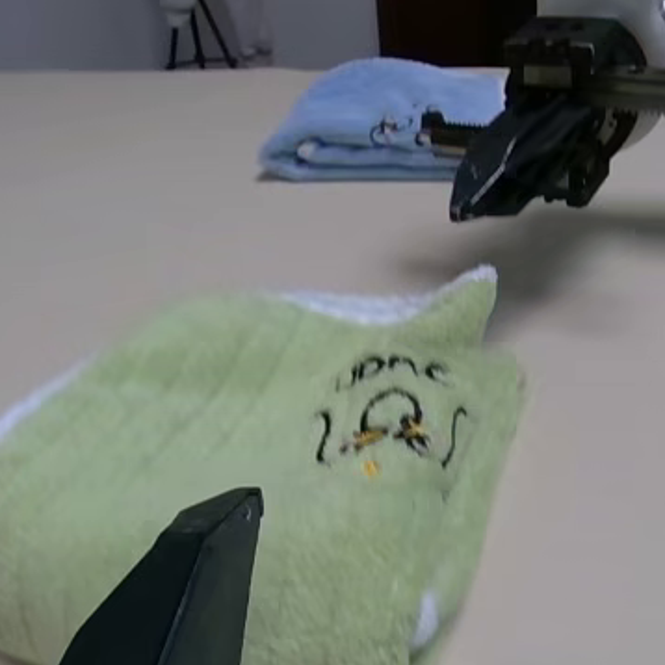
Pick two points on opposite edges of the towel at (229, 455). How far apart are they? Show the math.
Physical span ≈ 16.3 cm
Opposite edges: (42, 388), (481, 545)
Apparent span = sqrt((481 - 42)^2 + (545 - 388)^2) = 466 px
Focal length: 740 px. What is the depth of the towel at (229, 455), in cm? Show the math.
Distance = focal length * physical span / apparent span = 740 * 16.3 / 466 = 25.9 cm
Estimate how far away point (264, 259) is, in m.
0.421
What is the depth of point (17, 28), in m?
1.368
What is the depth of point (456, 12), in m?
1.612
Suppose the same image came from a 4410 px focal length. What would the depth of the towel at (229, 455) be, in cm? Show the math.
Distance = focal length * physical span / apparent span = 4410 * 16.3 / 466 = 154.3 cm
